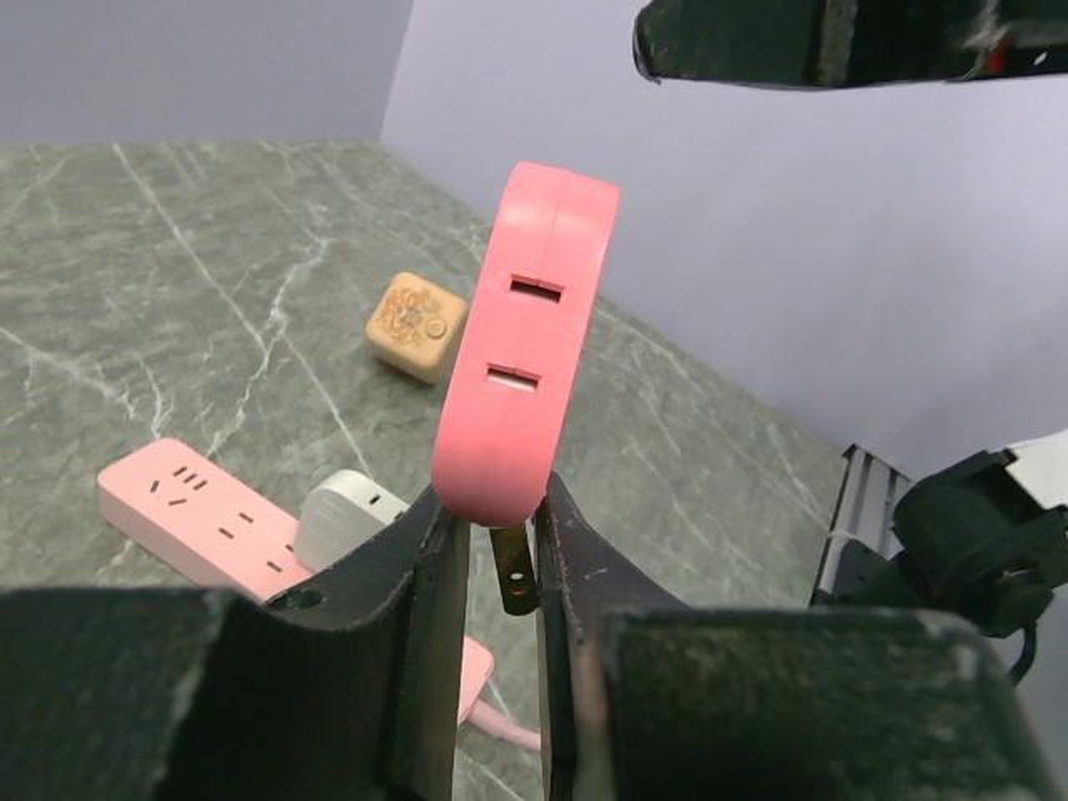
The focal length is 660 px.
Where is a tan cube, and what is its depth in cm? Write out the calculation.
Location: (414, 326)
Endpoints: (397, 367), (440, 286)
Apparent size = sqrt((440 - 397)**2 + (367 - 286)**2) = 92 px
True size ~ 6.4 cm
Distance = focal length * true size / apparent size = 660 * 6.4 / 92 = 45.9 cm
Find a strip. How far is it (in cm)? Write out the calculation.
Location: (184, 501)
Endpoints: (175, 570), (235, 480)
Apparent size = sqrt((235 - 175)**2 + (570 - 480)**2) = 108 px
True size ~ 4.9 cm
Distance = focal length * true size / apparent size = 660 * 4.9 / 108 = 29.9 cm
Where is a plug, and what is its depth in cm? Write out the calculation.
Location: (526, 332)
Endpoints: (475, 521), (567, 170)
Apparent size = sqrt((567 - 475)**2 + (521 - 170)**2) = 363 px
True size ~ 5.2 cm
Distance = focal length * true size / apparent size = 660 * 5.2 / 363 = 9.5 cm
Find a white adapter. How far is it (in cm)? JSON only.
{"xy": [342, 509], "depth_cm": 27.3}
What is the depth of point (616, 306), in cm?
74.7
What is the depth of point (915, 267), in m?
0.613
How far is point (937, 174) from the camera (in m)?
0.578
